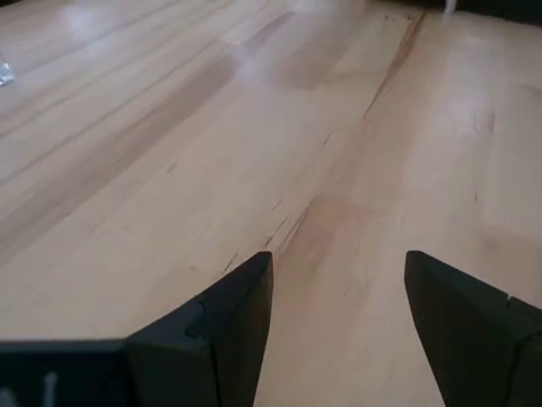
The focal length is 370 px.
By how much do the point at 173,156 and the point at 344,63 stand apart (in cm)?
18.3

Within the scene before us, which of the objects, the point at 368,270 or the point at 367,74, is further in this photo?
the point at 367,74

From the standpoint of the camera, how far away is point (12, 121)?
0.861 ft

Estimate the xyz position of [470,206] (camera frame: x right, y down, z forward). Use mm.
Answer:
(118, 2, 205)

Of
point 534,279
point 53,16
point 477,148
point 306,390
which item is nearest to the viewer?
point 306,390

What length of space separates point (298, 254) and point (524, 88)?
0.27 metres

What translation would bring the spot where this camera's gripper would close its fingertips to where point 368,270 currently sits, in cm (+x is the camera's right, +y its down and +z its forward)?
(2.7, 1.3, 6.9)

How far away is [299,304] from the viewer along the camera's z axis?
0.17 m

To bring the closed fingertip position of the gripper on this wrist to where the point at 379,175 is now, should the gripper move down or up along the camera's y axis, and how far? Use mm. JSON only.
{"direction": "up", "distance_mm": 37}

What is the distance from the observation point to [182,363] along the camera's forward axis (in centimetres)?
4.9

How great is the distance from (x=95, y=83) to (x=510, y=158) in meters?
0.31

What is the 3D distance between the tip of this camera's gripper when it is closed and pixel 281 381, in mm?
63

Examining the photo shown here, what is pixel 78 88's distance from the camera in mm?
292

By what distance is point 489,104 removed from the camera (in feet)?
0.92

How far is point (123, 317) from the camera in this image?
0.536 ft

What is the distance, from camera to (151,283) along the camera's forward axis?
0.17 meters

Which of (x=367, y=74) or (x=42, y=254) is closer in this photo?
(x=42, y=254)

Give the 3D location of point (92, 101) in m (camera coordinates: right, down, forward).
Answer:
(-0.129, -0.074, 0.281)

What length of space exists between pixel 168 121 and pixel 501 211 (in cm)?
22.4

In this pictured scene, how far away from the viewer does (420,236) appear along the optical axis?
0.19 metres

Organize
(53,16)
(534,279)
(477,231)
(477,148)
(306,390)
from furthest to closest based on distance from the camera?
(53,16), (477,148), (477,231), (534,279), (306,390)

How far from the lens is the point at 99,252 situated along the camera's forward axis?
0.19m

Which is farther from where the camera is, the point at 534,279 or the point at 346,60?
the point at 346,60

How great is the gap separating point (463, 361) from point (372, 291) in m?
0.10

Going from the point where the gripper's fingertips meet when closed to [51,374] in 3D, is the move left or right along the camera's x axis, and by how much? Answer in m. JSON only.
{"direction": "left", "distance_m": 0.042}

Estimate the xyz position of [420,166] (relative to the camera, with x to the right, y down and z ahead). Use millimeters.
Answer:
(97, -24, 229)

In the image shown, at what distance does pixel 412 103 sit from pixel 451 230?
0.13 m
